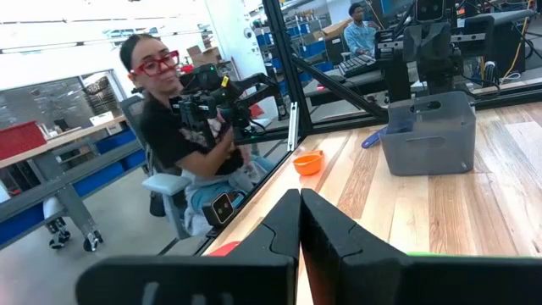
**Is the dark grey basket at [428, 138] inside 60 cm of the manipulator's finger tips? Return a boolean.**
true

